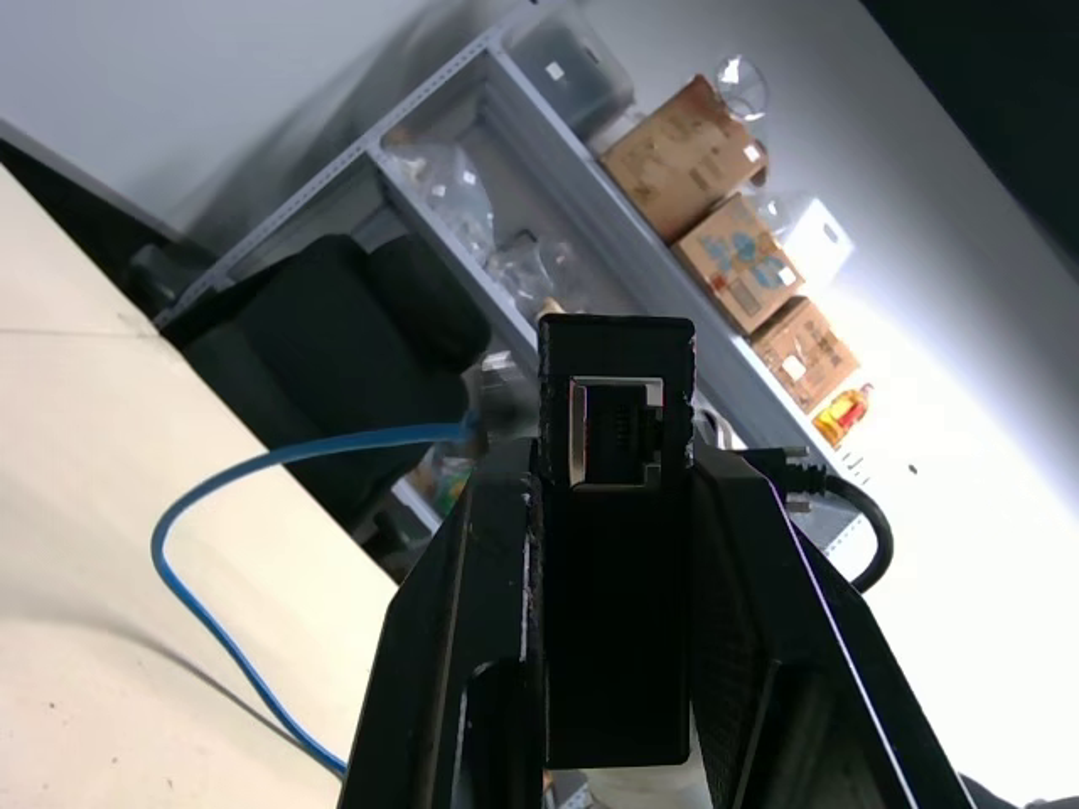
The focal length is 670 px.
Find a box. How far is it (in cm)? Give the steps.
Pixel: (687, 155)
Opposite edges: (634, 204), (736, 121)
Size in the image = sqrt((736 - 634)^2 + (204 - 121)^2) = 132 px
Real size ≈ 26.1 cm
Distance from the camera = focal length * real size / size in the image = 670 * 26.1 / 132 = 132.5 cm
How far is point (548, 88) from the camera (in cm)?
130.7
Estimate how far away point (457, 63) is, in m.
1.225
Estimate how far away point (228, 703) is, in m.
0.332
